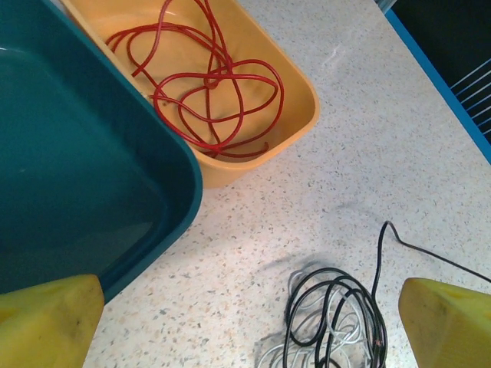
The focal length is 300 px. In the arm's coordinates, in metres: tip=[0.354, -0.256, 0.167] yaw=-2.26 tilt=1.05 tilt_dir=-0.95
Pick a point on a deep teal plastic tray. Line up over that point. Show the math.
Deep teal plastic tray: at (101, 187)
Spot straight below the gripper: (164, 326)
Error right in the image ≈ -0.064 m
Error up in the image ≈ 0.098 m
Image right, in the arm's axes = (cos(yaw), sin(yaw)) = (cos(-2.26), sin(-2.26)) = (-0.636, -0.772)
Image up, in the arm's axes = (-sin(yaw), cos(yaw)) = (0.772, -0.636)
Move = error right * image right + error up * image up = -0.064 * (-0.636, -0.772) + 0.098 * (0.772, -0.636) = (0.116, -0.013) m
Goal = tip + move = (0.354, -0.256) + (0.116, -0.013) = (0.470, -0.269) m
Distance to move = sqrt(0.116^2 + (-0.013)^2) = 0.117 m
Lined up to begin with (within 0.02 m)? 0.117 >= 0.02, so no
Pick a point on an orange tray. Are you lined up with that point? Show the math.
Orange tray: at (101, 18)
Spot straight below the gripper: (164, 326)
Error right in the image ≈ -0.107 m
Error up in the image ≈ 0.282 m
Image right, in the arm's axes = (cos(yaw), sin(yaw)) = (cos(-2.26), sin(-2.26)) = (-0.636, -0.772)
Image up, in the arm's axes = (-sin(yaw), cos(yaw)) = (0.772, -0.636)
Move = error right * image right + error up * image up = -0.107 * (-0.636, -0.772) + 0.282 * (0.772, -0.636) = (0.286, -0.097) m
Goal = tip + move = (0.354, -0.256) + (0.286, -0.097) = (0.640, -0.353) m
Distance to move = sqrt(0.286^2 + (-0.097)^2) = 0.302 m
Lined up (within 0.02 m)? 0.302 >= 0.02, so no
